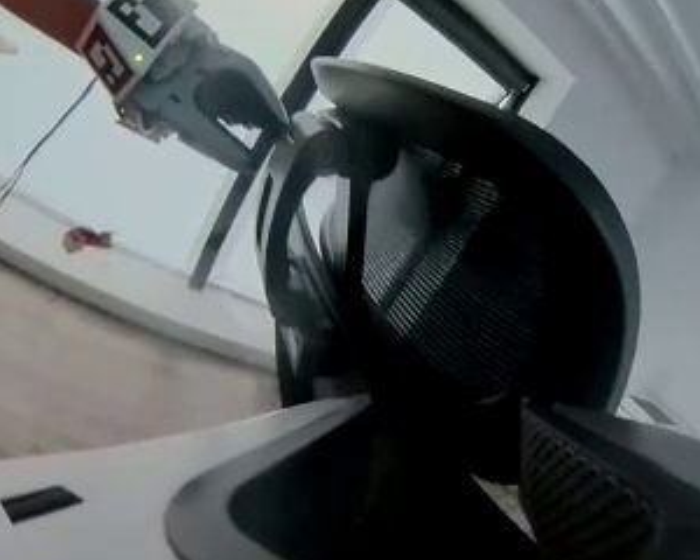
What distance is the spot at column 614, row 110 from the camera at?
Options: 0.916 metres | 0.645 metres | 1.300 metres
1.300 metres
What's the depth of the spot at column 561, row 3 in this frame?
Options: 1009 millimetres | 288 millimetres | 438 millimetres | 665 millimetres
1009 millimetres
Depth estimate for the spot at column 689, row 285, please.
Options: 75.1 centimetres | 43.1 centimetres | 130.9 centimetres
130.9 centimetres
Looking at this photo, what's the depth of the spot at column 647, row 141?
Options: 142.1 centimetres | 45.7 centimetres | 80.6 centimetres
142.1 centimetres
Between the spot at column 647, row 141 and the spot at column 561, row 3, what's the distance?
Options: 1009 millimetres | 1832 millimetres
1009 millimetres
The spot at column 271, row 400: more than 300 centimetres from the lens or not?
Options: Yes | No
No
